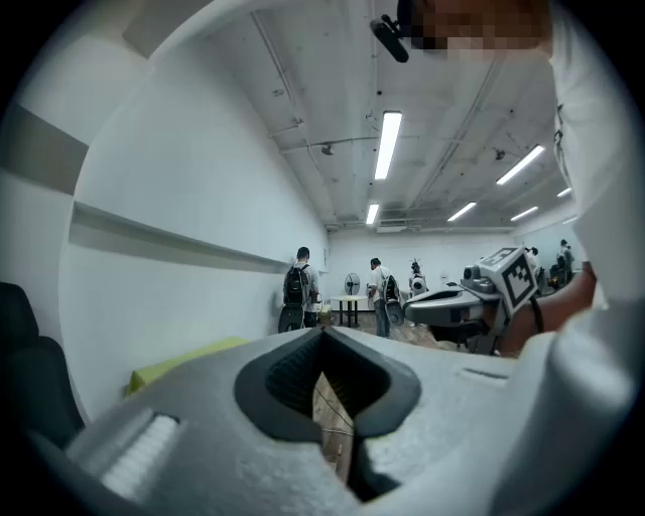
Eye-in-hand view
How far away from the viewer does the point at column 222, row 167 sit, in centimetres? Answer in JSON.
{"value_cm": 94.4}
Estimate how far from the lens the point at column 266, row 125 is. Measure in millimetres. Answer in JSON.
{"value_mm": 1481}
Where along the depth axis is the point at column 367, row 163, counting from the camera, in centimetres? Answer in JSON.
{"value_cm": 258.9}
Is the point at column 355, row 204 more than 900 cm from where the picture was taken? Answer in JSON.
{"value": false}
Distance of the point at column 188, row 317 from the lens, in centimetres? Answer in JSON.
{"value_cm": 78.8}
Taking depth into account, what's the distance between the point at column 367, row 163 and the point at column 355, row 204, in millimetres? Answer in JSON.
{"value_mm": 1527}
